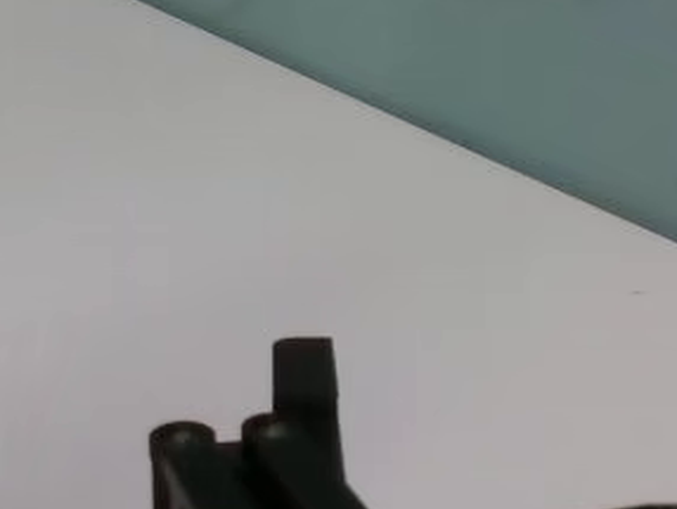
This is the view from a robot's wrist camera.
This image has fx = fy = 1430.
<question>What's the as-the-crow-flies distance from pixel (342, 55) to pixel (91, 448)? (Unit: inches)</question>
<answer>10.2 in</answer>
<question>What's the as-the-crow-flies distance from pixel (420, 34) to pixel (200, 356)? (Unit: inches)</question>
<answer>7.3 in</answer>
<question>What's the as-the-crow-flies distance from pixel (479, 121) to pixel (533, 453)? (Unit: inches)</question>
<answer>7.4 in</answer>
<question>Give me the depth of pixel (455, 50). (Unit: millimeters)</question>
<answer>512 mm</answer>
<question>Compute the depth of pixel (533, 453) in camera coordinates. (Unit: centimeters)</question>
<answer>35.2 cm</answer>
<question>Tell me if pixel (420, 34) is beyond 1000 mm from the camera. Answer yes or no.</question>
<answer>no</answer>
